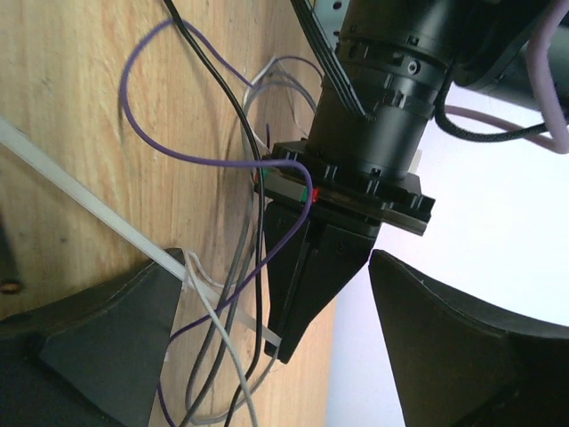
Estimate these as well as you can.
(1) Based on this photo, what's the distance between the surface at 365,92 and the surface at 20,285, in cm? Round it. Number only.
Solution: 15
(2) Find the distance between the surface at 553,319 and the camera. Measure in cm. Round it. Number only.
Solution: 53
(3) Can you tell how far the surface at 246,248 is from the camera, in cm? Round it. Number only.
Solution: 23
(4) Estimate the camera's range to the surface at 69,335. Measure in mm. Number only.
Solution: 69
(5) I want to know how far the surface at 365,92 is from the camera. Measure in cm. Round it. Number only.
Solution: 16
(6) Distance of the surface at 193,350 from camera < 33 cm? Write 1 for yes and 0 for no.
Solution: 1
